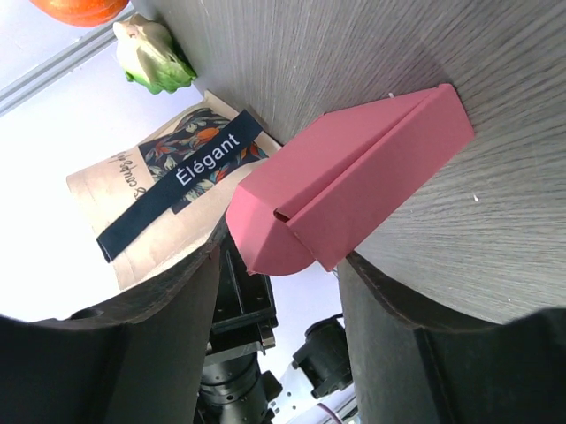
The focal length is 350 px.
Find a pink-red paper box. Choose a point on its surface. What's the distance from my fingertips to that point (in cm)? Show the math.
Where the fingertips would meet: at (277, 253), depth ≈ 14.9 cm
Pink-red paper box: at (311, 203), depth ≈ 12.8 cm
Forward = object depth − fingertip depth = 12.8 − 14.9 = -2.1 cm
Right of the fingertips ≈ 1.3 cm
Down from the fingertips ≈ -2.1 cm
Straight-line distance = √(forward² + right² + down²) = √((-2.1)² + 1.3² + (-2.1)²) = 3.2 cm
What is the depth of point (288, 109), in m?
0.31
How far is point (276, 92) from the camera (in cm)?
30.6
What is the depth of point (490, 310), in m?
0.23
